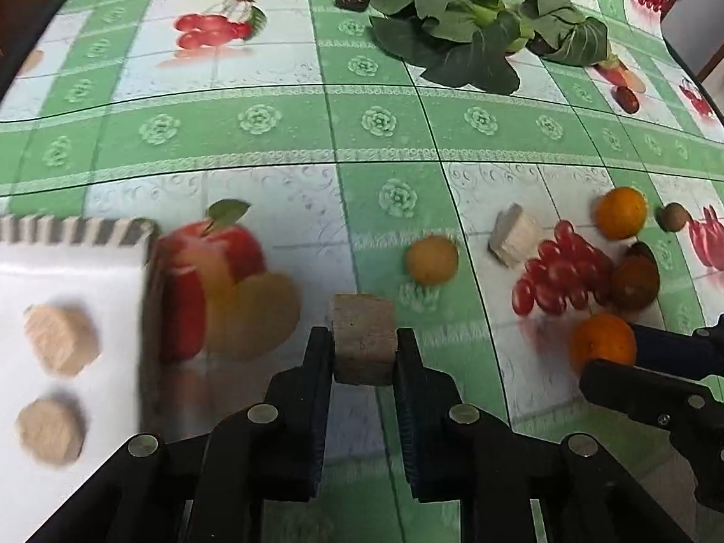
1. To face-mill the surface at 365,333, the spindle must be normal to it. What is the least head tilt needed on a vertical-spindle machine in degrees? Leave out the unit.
13
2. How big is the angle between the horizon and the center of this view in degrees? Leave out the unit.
66
